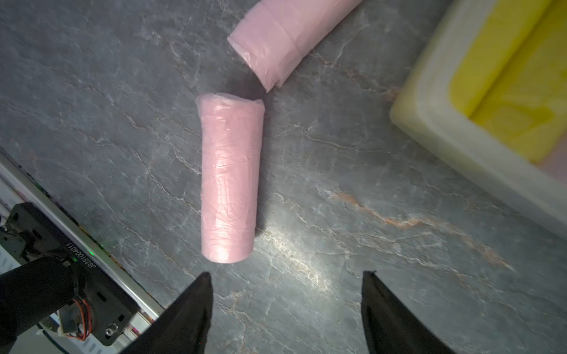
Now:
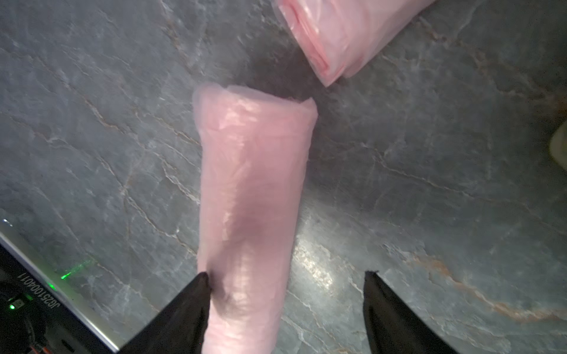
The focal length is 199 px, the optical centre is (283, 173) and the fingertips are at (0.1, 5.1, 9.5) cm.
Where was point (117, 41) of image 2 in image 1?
[146, 75]
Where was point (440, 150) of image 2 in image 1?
[338, 124]
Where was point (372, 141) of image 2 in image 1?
[300, 123]
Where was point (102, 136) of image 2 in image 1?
[134, 135]
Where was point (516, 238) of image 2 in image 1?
[388, 174]
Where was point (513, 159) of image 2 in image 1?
[377, 126]
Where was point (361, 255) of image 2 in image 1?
[302, 197]
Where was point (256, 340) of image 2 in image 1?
[239, 240]
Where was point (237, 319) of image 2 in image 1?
[226, 224]
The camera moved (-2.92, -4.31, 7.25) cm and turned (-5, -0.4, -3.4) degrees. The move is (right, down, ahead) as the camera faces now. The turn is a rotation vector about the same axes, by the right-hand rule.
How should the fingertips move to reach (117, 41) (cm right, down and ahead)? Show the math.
Same point in image 1: (146, 75)
Lens distortion: small
With the camera's turn undone = (146, 75) rotated by (5, 0.4, 3.4) degrees = (148, 44)
Disparity in x = 148 - 117 = 31 px
Pixels from centre = 148 - 283 = -135 px
Depth = (focal length * move right - pixels from centre * move ahead) / disparity = (199 * (-2.92) - (-135) * 7.25) / 31 = (-581.08 - (-978.75)) / 31 = 397.67 / 31 = 12.8 cm
Right of the camera ~ -10.7 cm
Down from the camera ~ -7.9 cm
From the fingertips = (right, down, depth) - fingertips = (-10.7, -7.9, 12.8) - (0.1, 5.1, 9.5) = (-10.8, -13.0, 3.3) cm
Is that point where the fingertips would close? no
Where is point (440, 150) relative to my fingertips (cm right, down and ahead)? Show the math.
Same point in image 1: (338, 124)
Lens distortion: small
With the camera's turn undone = (338, 124) rotated by (5, 0.4, 3.4) degrees = (344, 109)
Disparity in x = 344 - 440 = -96 px
Pixels from centre = 344 - 283 = 61 px
Depth = (focal length * move right - pixels from centre * move ahead) / disparity = (199 * (-2.92) - 61 * 7.25) / (-96) = (-581.08 - 442.25) / (-96) = -1023.33 / (-96) = 10.7 cm
Right of the camera = (x - centre x) * depth / focal length = (440 - 283) * 10.7 / 199 = 8.4 cm
Down from the camera = (y - centre y) * depth / focal length = (150 - 173) * 10.7 / 199 = -1.2 cm
From the fingertips = (right, down, depth) - fingertips = (8.4, -1.2, 10.7) - (0.1, 5.1, 9.5) = (8.3, -6.3, 1.2) cm
Is that point where the fingertips would close? no
